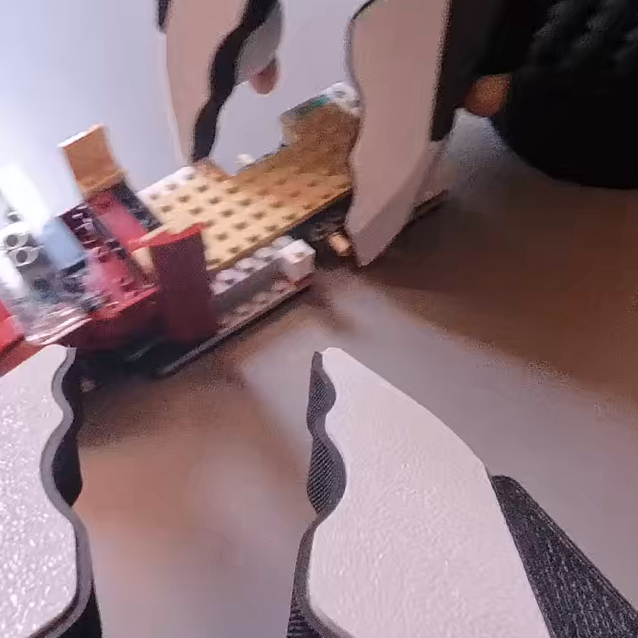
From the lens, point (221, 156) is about 280 millimeters away.
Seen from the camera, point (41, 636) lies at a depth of 60 millimeters.
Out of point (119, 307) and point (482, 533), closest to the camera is point (482, 533).
